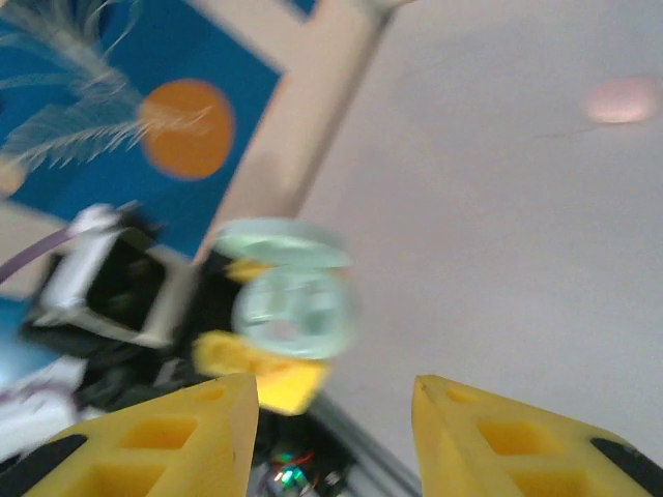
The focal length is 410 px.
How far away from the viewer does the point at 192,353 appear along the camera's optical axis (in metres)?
0.203

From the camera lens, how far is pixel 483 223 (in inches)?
19.25

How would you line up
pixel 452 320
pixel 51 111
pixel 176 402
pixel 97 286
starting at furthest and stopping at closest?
1. pixel 51 111
2. pixel 452 320
3. pixel 97 286
4. pixel 176 402

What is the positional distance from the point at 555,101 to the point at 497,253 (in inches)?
7.70

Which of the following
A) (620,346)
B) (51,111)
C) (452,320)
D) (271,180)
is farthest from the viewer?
(271,180)

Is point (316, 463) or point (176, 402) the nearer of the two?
point (176, 402)

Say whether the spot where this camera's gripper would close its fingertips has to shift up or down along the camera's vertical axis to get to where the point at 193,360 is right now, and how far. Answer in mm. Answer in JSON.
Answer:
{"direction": "down", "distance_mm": 22}

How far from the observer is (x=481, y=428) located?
0.224 ft

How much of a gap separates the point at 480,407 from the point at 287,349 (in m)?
0.109

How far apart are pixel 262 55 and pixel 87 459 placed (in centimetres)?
79.0

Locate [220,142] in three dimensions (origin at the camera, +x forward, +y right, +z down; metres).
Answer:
(0.731, -0.197, -0.191)

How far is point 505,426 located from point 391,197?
56.6 centimetres

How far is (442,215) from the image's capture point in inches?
21.16

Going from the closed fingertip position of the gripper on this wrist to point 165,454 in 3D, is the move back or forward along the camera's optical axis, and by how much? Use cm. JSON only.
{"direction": "back", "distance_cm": 3.5}

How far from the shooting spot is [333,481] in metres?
0.492

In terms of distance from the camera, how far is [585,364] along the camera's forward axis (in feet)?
1.177

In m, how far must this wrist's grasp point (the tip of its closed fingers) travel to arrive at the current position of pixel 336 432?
0.484

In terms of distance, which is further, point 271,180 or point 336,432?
point 271,180

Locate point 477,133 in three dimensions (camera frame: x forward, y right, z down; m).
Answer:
(0.547, 0.199, -0.156)

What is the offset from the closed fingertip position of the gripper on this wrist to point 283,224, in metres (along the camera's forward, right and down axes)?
(0.074, -0.020, -0.044)

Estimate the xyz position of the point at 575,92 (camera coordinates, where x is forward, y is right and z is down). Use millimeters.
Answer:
(465, 284, -180)

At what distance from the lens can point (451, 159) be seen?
1.846 ft

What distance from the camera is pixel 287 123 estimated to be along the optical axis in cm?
80.0

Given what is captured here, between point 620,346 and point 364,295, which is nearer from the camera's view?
point 620,346

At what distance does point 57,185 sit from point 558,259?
678 mm

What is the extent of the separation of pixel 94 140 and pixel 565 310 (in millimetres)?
669

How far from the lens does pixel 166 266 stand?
0.205m
